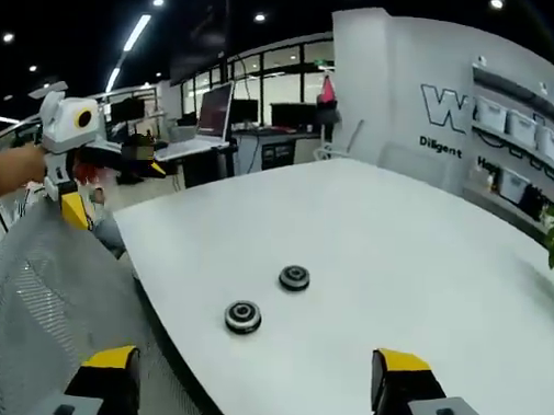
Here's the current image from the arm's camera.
what depth is pixel (108, 72) at
Use metres. Leave out the unit.
Answer:
2.87
what depth is pixel (297, 148) at
Use metres. Leave out the unit.
Answer:
2.39
what depth is pixel (244, 211) at
Use metres. Leave out the unit.
Answer:
0.56
